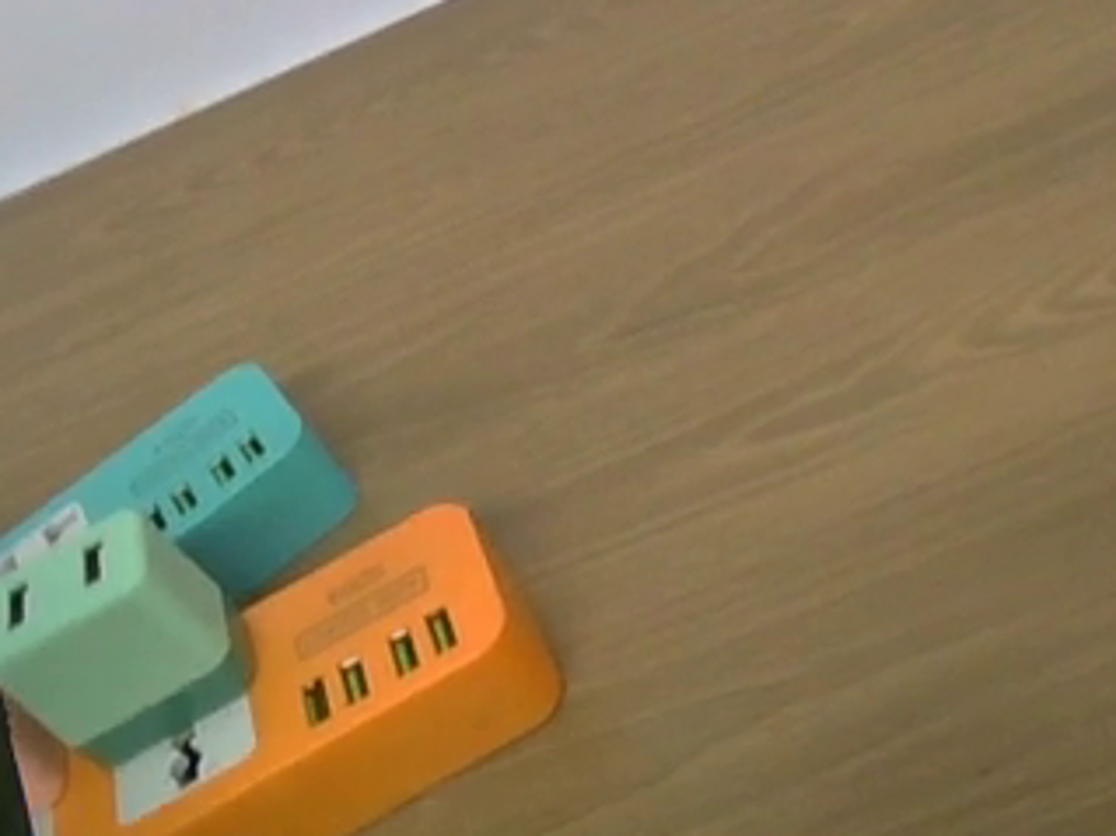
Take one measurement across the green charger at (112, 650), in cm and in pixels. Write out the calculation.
Actual size ≈ 4.9 cm
Edges: (52, 546), (163, 736)
Apparent size = √((163 − 52)² + (736 − 546)²) = 220 px
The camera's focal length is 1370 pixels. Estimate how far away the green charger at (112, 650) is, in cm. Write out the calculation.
Distance from the camera = focal length × actual size ÷ apparent size = 1370 × 4.9 ÷ 220 = 30.5 cm
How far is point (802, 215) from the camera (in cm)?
40.1
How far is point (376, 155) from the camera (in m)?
0.510
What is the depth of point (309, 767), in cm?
29.0
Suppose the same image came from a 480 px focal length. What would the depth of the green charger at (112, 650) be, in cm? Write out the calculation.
Distance from the camera = focal length × actual size ÷ apparent size = 480 × 4.9 ÷ 220 = 10.7 cm
